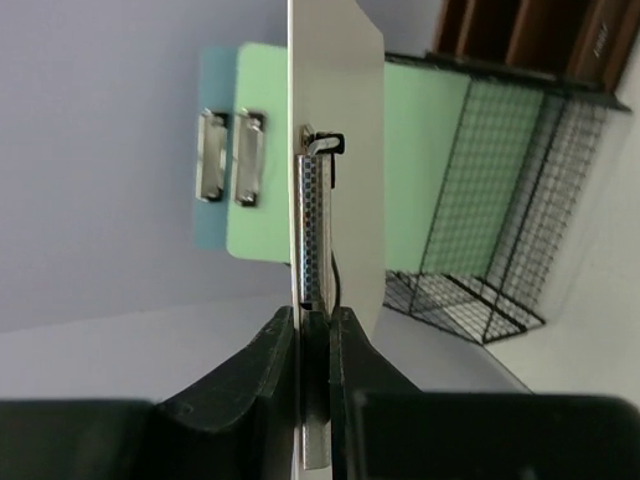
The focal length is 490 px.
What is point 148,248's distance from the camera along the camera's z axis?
23.49 inches

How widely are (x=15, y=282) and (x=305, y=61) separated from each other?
1.754 ft

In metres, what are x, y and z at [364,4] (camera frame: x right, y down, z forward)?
(0.051, -0.273, 0.571)

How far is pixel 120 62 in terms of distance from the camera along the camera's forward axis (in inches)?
19.13

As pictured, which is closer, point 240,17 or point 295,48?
point 295,48

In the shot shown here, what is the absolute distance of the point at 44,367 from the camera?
528 millimetres

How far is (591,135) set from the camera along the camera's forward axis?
494 millimetres

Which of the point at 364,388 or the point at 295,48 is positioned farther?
the point at 295,48

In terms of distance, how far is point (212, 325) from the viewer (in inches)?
25.24

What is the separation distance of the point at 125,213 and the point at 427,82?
0.359 meters

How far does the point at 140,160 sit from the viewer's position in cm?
54.1

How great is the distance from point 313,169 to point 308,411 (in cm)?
6.3

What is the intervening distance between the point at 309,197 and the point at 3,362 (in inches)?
21.38

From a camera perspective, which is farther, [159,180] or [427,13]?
[427,13]

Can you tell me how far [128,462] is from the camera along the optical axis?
35 millimetres

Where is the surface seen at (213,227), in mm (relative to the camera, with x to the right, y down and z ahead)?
(-116, -13, 535)

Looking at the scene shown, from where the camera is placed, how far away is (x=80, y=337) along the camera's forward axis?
1.888 ft

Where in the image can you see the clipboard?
(349, 111)
